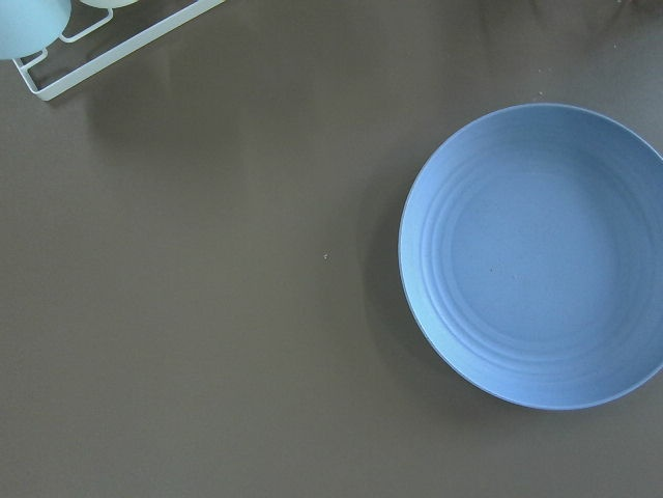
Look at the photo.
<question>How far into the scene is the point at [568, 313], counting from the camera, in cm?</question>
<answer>The camera is 36.9 cm from the point at [568, 313].</answer>
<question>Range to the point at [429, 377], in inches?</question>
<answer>I'd say 14.4 in.</answer>
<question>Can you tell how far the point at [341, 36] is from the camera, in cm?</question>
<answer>About 39.6 cm from the camera.</answer>
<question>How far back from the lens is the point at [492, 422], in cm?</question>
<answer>About 36.2 cm.</answer>
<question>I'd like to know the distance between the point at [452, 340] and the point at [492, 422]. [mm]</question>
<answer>I get 69 mm.</answer>
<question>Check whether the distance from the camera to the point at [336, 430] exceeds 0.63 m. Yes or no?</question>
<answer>No.</answer>
